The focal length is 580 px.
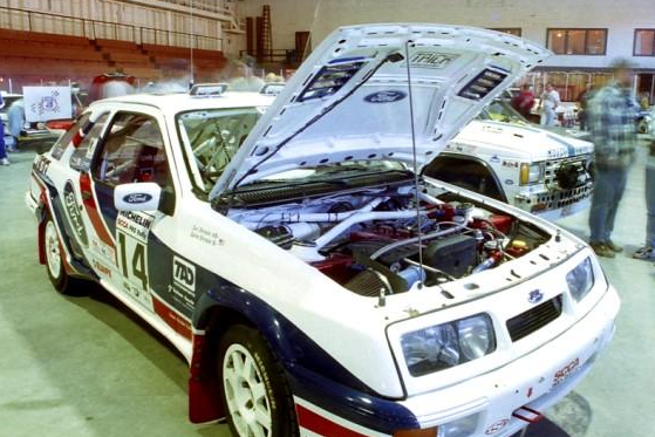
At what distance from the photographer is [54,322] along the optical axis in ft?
12.4

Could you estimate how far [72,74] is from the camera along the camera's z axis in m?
18.1

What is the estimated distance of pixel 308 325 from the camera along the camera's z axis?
6.29 ft

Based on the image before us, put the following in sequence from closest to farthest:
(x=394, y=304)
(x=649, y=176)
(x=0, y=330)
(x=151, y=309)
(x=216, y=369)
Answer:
(x=394, y=304)
(x=216, y=369)
(x=151, y=309)
(x=0, y=330)
(x=649, y=176)

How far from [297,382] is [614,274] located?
366cm

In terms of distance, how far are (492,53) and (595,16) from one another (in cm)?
2103

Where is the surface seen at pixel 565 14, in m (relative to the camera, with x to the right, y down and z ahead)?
(8.86, -7.59, 20.80)

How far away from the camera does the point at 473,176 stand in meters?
5.35

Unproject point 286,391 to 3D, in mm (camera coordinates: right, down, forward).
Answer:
(-141, 606, 2053)

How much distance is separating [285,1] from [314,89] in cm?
2490

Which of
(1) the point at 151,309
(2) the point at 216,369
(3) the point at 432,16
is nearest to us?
(2) the point at 216,369

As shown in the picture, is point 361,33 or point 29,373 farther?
point 29,373

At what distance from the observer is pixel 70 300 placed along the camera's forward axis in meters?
4.14

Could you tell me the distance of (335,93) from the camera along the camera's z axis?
2.46 meters

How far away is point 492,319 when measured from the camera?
6.48ft

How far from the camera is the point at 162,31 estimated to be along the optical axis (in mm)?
23361

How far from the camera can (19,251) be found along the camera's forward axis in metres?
5.33

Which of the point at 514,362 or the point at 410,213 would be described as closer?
the point at 514,362

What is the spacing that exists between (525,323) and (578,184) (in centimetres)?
363

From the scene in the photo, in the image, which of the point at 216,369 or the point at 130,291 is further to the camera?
the point at 130,291

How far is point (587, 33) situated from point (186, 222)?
22.0 meters

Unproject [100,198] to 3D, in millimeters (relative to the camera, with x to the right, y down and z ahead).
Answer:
(-1262, -113, 3302)

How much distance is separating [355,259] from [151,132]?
5.02 feet
